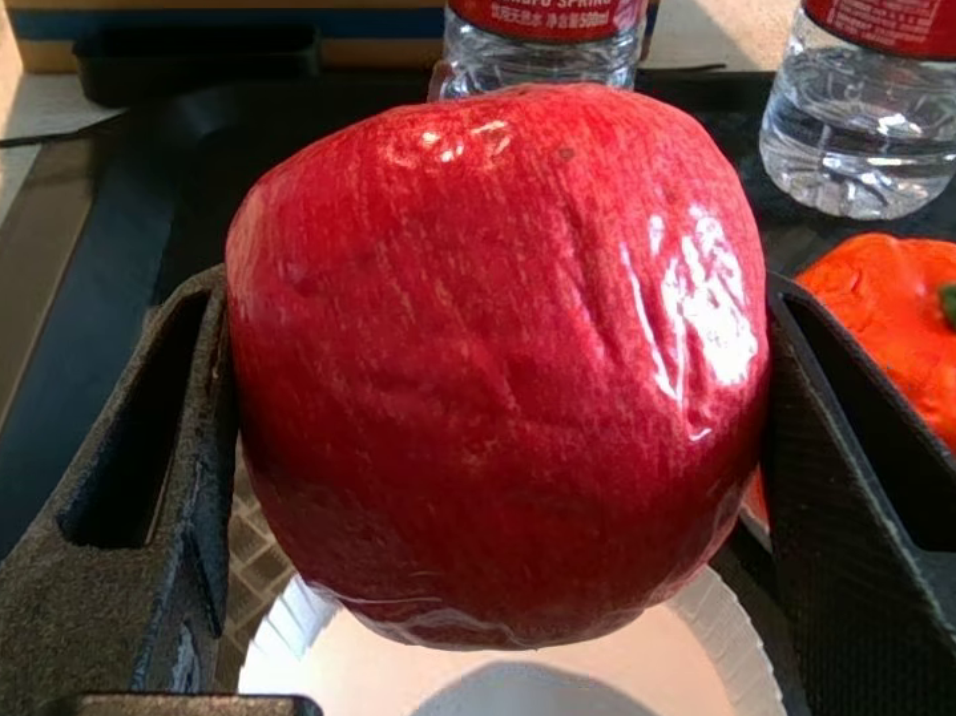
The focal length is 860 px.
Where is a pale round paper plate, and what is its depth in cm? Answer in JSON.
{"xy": [652, 699], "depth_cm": 16.8}
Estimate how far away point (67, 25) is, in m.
0.367
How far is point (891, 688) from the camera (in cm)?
7.3
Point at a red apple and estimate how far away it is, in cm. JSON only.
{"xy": [499, 314], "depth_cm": 8.4}
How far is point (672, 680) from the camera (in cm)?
17.1
